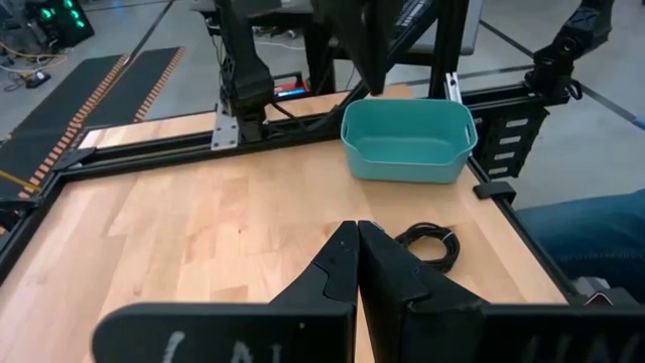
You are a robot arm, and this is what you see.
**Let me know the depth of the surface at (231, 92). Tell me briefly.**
Its depth is about 22.5 inches.

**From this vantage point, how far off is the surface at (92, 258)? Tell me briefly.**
18.5 inches.

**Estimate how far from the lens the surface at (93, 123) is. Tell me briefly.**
The camera is 94.4 inches from the surface at (93, 123).

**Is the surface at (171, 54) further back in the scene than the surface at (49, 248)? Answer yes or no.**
Yes.

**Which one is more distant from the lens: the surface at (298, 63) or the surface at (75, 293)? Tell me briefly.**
The surface at (298, 63).

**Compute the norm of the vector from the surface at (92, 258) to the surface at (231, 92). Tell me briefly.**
13.3 inches or so.

